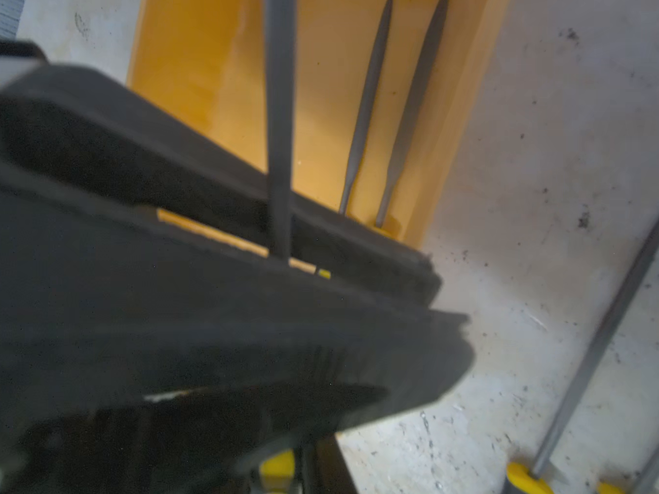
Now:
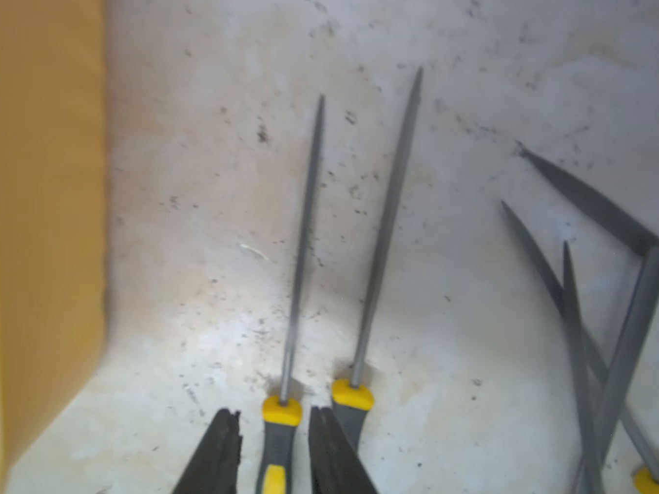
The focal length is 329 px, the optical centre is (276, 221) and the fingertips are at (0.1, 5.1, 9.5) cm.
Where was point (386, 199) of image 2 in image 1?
out of view
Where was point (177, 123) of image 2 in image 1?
[491, 192]
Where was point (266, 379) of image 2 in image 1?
[512, 444]
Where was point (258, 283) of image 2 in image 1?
[533, 353]
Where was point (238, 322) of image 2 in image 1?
[497, 380]
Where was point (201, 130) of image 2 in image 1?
[514, 202]
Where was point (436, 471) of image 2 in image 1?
out of view
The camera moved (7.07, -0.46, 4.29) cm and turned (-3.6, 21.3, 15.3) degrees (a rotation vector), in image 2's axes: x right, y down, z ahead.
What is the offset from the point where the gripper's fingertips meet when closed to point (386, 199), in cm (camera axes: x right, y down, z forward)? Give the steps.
Match in image 1: out of view, so can't triangulate
Depth ≈ 12.7 cm
Right of the camera = (x - centre x) × depth / focal length = (386 - 276) × 12.7 / 329 = 4.2 cm
Down from the camera = (y - centre y) × depth / focal length = (199 - 221) × 12.7 / 329 = -0.8 cm
Offset = (right, down, depth) - fingertips = (4.2, -0.8, 12.7) - (0.1, 5.1, 9.5) = (4.1, -5.9, 3.2) cm
Between the fingers? no
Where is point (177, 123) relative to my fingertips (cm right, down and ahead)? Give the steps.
Match in image 1: (491, 192)
Lens distortion: small
Without the rotation = (491, 192) rotated by (3.6, -21.3, -15.3) degrees = (333, 143)
Parallax in x = 333 - 177 = 156 px
Pixels from centre = 333 - 276 = 57 px
Depth = (focal length × move right - pixels from centre × move ahead) / parallax = (329 × 7.07 - 57 × 4.29) / 156 = (2326.03 - 244.53) / 156 = 2081.5 / 156 = 13.3 cm
Right of the camera ≈ -4.0 cm
Down from the camera ≈ -3.7 cm
Offset = (right, down, depth) - fingertips = (-4.0, -3.7, 13.3) - (0.1, 5.1, 9.5) = (-4.1, -8.8, 3.8) cm
Between the fingers? no
